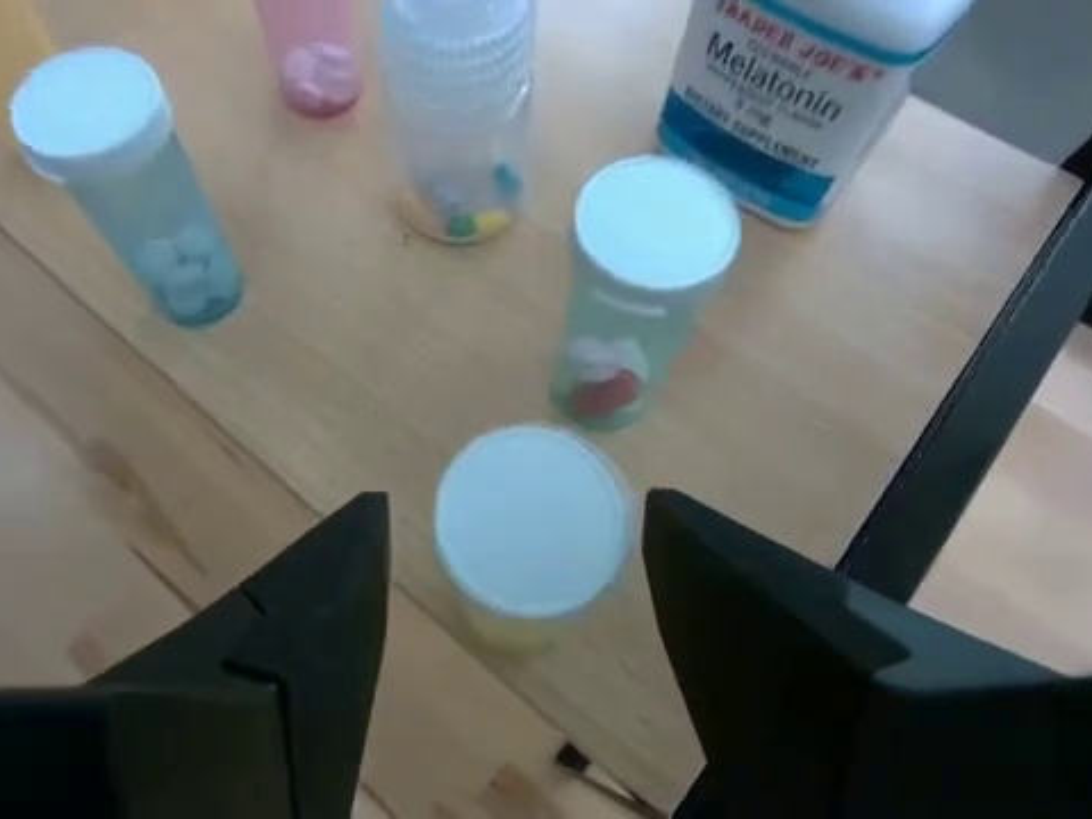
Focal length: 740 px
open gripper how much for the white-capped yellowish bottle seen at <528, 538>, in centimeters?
3
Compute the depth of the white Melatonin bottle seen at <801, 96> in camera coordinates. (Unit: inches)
6
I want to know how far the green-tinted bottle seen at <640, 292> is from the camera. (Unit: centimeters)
11
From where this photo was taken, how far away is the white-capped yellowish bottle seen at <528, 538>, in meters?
0.10
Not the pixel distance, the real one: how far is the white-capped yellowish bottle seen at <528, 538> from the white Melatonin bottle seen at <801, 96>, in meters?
0.12
